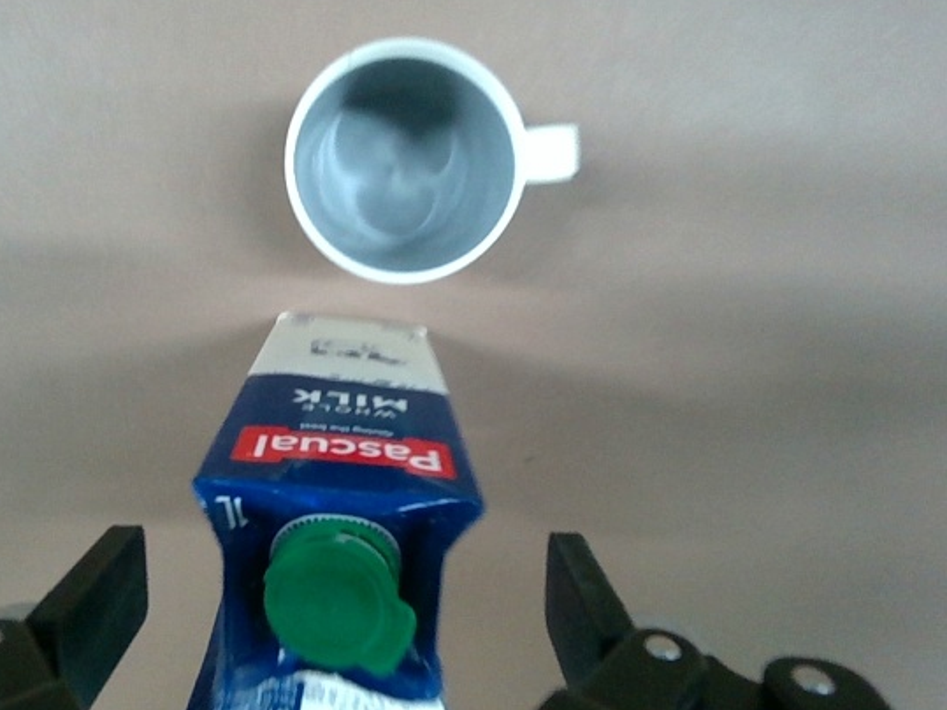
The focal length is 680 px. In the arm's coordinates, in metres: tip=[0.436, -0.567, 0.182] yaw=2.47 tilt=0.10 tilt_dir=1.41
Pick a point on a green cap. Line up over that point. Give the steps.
Green cap: at (336, 612)
Spot straight below the gripper: (347, 569)
Offset right in the picture ≈ -0.002 m
Offset up in the picture ≈ 0.000 m
Picture right, in the arm's axes = (cos(yaw), sin(yaw)) = (cos(2.47), sin(2.47)) = (-0.783, 0.622)
Picture up, in the arm's axes = (-sin(yaw), cos(yaw)) = (-0.622, -0.783)
Move = offset right × picture right + offset up × picture up = -0.002 × (-0.783, 0.622) + 0.000 × (-0.622, -0.783) = (0.002, -0.001) m
New position = tip + move = (0.436, -0.567) + (0.002, -0.001) = (0.438, -0.568) m
Length of the move = √(0.002² + (-0.001)²) = 0.002 m
Lined up before the move (within 0.02 m)? 0.002 < 0.02, so yes
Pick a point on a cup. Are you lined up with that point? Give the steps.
Cup: at (413, 155)
Spot straight below the gripper: (347, 569)
Offset right in the picture ≈ 0.031 m
Offset up in the picture ≈ 0.107 m
Picture right, in the arm's axes = (cos(yaw), sin(yaw)) = (cos(2.47), sin(2.47)) = (-0.783, 0.622)
Picture up, in the arm's axes = (-sin(yaw), cos(yaw)) = (-0.622, -0.783)
Move = offset right × picture right + offset up × picture up = 0.031 × (-0.783, 0.622) + 0.107 × (-0.622, -0.783) = (-0.091, -0.064) m
New position = tip + move = (0.436, -0.567) + (-0.091, -0.064) = (0.345, -0.631) m
Length of the move = √((-0.091)² + (-0.064)²) = 0.111 m
Lined up (within 0.02 m)? 0.111 ≥ 0.02, so no
